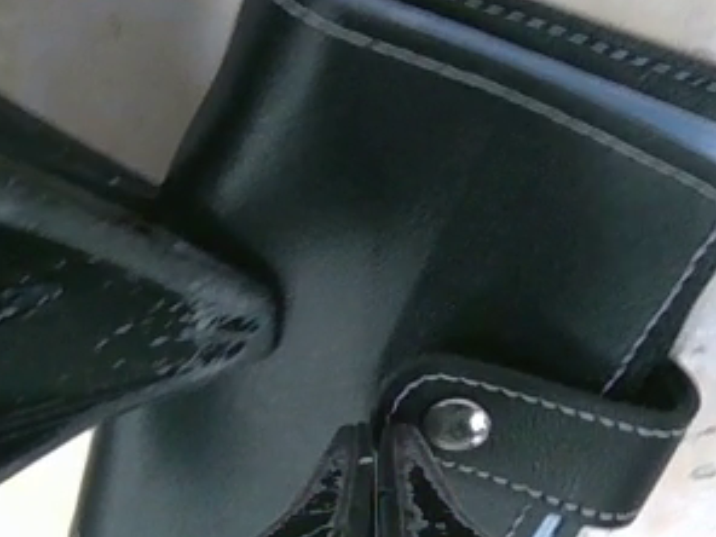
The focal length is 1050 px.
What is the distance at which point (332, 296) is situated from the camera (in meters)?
0.145

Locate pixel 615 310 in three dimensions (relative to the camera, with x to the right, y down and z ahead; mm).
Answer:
(34, 6, 137)

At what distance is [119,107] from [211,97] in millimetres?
29

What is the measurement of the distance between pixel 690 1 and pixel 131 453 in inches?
4.16

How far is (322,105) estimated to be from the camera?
0.434ft

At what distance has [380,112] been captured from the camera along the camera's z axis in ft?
0.432

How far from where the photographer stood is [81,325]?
131 millimetres

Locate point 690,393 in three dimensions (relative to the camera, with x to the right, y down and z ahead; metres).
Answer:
(0.048, 0.018, 0.149)

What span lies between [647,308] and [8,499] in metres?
0.126

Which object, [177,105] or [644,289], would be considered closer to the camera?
[644,289]

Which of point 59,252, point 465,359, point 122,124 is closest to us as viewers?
point 59,252

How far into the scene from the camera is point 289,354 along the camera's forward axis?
0.150m

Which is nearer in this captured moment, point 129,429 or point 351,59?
point 351,59

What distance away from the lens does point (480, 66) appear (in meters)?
0.130

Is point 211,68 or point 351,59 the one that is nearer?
point 351,59

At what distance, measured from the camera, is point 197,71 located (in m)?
0.158

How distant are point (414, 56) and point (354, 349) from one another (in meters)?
0.042

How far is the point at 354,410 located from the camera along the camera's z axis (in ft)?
0.496

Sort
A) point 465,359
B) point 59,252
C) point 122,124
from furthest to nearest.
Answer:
point 122,124
point 465,359
point 59,252

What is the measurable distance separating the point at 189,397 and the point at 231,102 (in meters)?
0.047

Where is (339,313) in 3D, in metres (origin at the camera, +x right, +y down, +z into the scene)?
(-0.002, 0.006, 0.146)

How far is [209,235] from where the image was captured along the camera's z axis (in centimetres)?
14.5

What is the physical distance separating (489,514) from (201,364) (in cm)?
4.8
